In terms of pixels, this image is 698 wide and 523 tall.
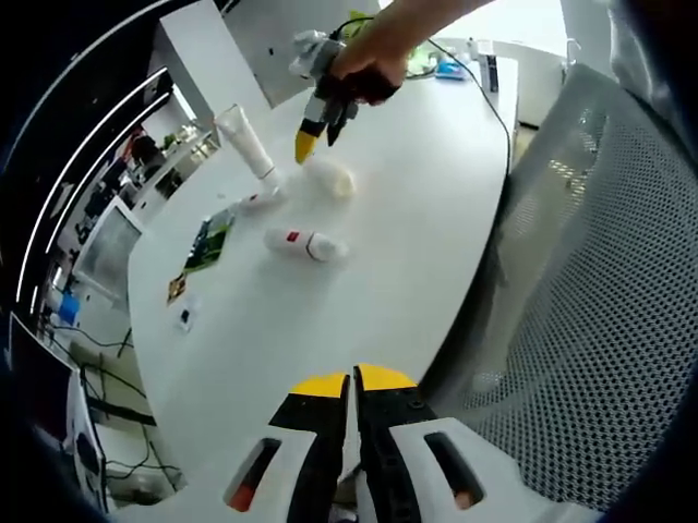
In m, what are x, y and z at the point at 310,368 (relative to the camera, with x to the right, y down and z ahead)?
(-0.044, 0.109, 0.213)

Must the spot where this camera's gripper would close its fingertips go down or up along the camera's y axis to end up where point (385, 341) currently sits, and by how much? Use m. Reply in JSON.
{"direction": "down", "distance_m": 0.025}

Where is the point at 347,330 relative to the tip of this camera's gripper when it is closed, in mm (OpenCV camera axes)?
(-4, 19, 102)

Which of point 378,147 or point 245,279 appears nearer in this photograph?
point 245,279

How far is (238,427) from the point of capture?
190 mm

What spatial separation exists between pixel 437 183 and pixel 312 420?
318mm

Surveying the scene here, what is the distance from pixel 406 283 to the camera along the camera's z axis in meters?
0.23

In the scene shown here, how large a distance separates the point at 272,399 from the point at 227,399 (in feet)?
0.23

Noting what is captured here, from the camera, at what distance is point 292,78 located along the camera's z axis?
2.31m

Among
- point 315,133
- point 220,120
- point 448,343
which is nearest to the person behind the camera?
point 448,343

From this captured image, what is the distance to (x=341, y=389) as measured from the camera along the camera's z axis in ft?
0.29

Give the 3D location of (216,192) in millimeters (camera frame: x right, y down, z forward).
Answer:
(-385, -194, 548)

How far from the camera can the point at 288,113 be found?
790mm

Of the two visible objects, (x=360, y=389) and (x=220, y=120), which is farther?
(x=220, y=120)

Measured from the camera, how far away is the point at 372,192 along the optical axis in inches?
13.00

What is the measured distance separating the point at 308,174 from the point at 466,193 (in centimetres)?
25.8

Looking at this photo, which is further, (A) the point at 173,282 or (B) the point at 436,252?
(A) the point at 173,282

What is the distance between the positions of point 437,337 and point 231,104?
10.035 ft

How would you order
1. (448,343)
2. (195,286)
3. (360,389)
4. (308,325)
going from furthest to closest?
1. (195,286)
2. (308,325)
3. (448,343)
4. (360,389)

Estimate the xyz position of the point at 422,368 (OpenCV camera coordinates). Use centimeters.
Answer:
(6.1, 9.5, 18.3)

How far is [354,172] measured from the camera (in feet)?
1.22

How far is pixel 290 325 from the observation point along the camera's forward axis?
0.25 m

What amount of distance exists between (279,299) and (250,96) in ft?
10.02

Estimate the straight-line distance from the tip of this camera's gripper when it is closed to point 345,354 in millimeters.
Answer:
97

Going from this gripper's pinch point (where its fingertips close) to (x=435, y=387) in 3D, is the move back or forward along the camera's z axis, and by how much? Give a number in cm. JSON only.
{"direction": "forward", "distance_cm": 5.4}

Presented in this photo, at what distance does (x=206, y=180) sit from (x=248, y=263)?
564mm

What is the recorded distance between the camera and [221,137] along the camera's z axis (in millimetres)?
1360
